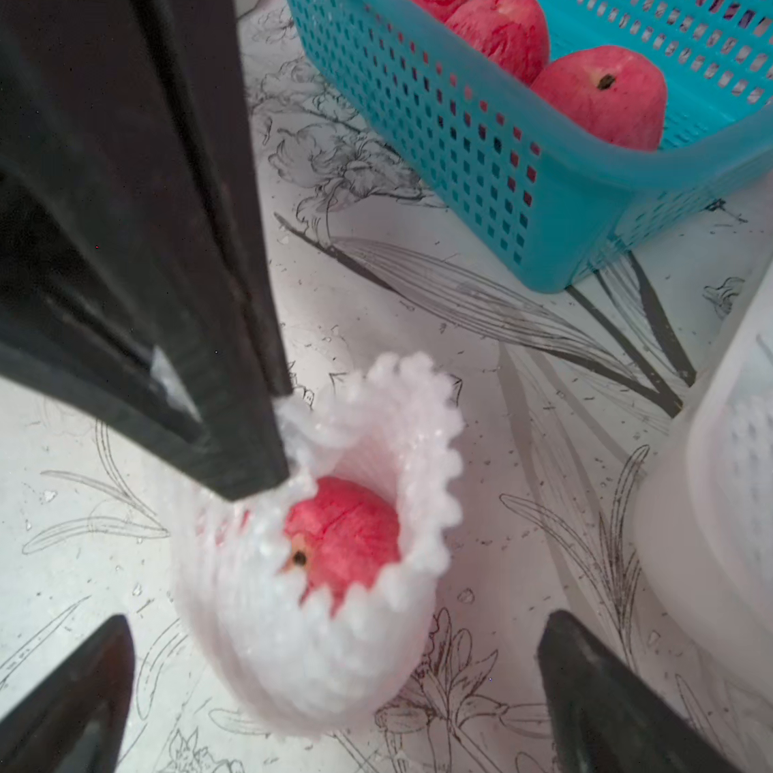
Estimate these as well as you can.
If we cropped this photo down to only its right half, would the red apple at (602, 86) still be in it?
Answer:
yes
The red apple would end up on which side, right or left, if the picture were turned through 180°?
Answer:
left
